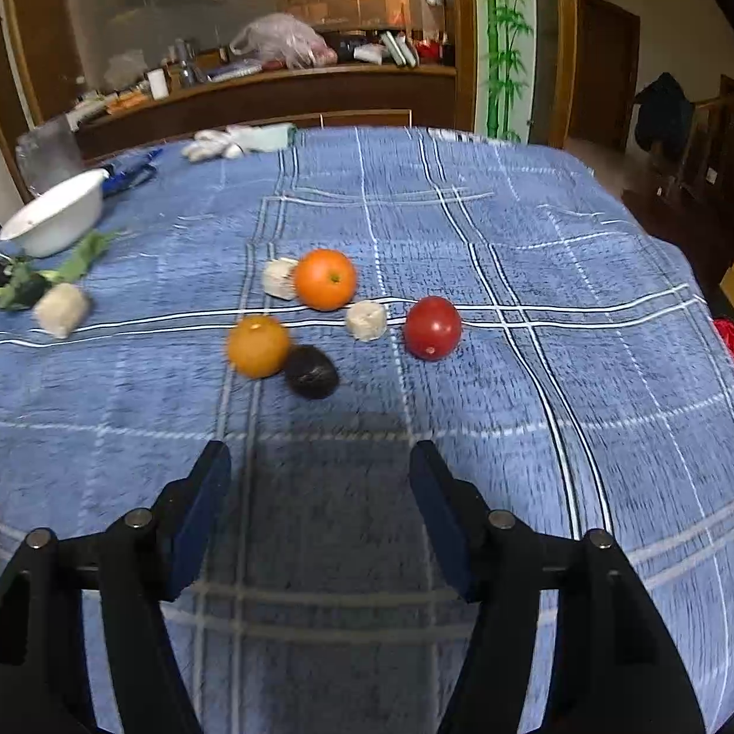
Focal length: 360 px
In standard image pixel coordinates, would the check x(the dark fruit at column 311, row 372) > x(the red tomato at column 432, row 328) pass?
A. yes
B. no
B.
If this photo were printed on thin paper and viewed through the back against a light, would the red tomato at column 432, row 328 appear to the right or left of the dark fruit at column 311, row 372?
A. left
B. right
A.
